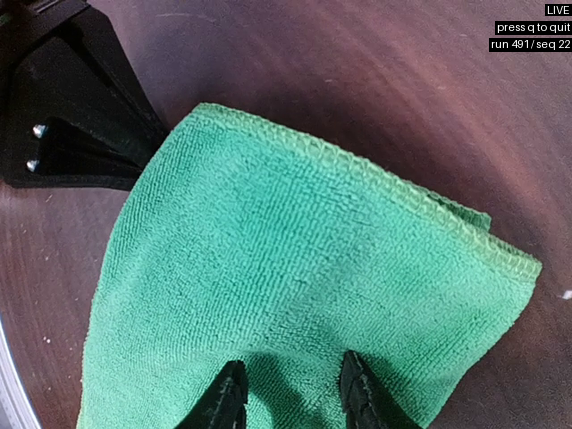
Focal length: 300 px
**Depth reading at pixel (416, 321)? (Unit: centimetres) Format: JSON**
{"result_cm": 8.2}

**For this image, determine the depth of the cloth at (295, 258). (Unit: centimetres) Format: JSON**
{"result_cm": 9.3}

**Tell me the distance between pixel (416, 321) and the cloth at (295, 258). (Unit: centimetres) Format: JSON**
{"result_cm": 4.2}

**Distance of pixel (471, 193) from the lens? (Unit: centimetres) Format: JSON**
{"result_cm": 9.2}

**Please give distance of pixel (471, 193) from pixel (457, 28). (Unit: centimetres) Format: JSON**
{"result_cm": 7.0}

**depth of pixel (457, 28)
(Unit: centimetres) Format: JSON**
{"result_cm": 9.6}

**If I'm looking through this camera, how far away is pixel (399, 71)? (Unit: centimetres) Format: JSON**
{"result_cm": 10.3}

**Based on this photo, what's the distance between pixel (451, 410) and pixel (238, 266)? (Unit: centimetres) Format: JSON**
{"result_cm": 9.7}

